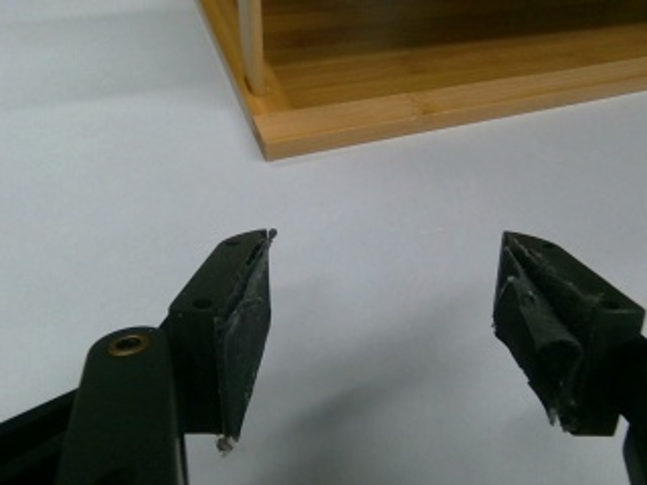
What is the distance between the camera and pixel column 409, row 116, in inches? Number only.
8.2
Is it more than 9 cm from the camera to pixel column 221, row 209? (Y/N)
Y
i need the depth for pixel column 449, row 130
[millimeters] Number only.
216
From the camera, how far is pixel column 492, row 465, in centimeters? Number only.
11.9
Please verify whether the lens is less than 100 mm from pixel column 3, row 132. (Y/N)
N
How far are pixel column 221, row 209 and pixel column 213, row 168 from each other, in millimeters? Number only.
24
